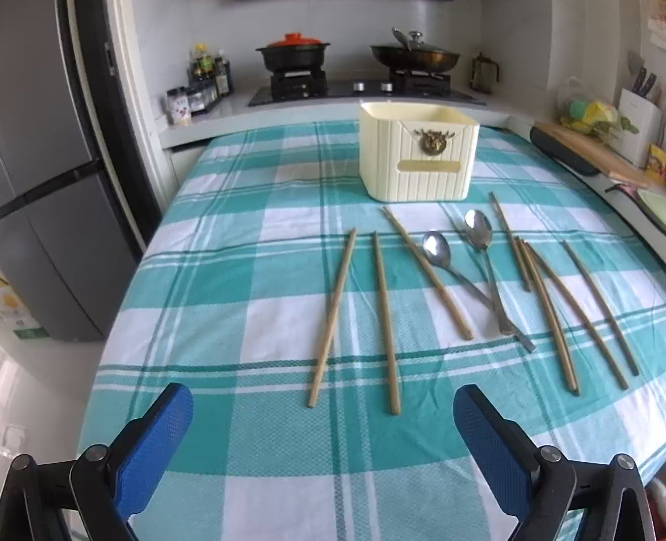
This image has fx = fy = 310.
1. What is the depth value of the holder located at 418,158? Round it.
40 cm
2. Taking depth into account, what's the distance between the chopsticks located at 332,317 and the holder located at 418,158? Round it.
26 cm
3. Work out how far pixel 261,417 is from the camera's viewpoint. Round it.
21 cm
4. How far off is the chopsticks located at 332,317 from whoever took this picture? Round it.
28 cm
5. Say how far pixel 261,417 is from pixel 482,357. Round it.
19 cm
